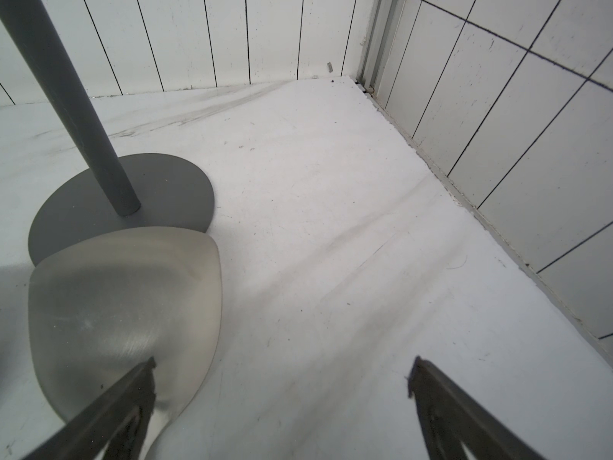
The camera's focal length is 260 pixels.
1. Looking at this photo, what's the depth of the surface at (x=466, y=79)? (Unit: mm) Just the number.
304
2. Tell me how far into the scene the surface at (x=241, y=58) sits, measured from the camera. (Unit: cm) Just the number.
37
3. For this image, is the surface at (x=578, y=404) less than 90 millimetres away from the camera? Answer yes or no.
No
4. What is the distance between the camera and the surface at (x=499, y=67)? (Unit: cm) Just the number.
27
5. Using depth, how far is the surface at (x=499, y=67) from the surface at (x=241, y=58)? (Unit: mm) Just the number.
308
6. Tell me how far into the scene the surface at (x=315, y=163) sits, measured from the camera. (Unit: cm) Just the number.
27
